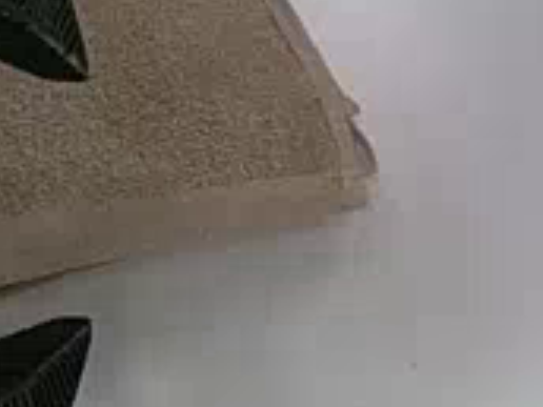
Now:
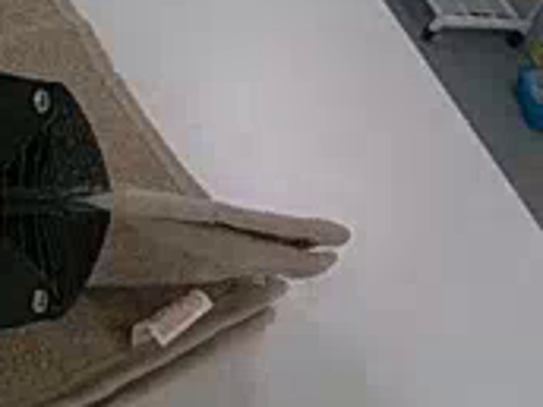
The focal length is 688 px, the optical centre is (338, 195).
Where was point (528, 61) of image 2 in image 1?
out of view
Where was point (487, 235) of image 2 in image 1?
out of view
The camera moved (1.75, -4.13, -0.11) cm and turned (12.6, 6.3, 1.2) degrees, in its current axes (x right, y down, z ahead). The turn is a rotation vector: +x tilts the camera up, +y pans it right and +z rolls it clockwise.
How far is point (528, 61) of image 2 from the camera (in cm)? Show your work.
Match in image 1: out of view, so can't triangulate
Estimated depth ~ 232.1 cm
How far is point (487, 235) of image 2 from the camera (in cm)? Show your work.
Match in image 1: out of view, so can't triangulate
Estimated depth ~ 39.5 cm
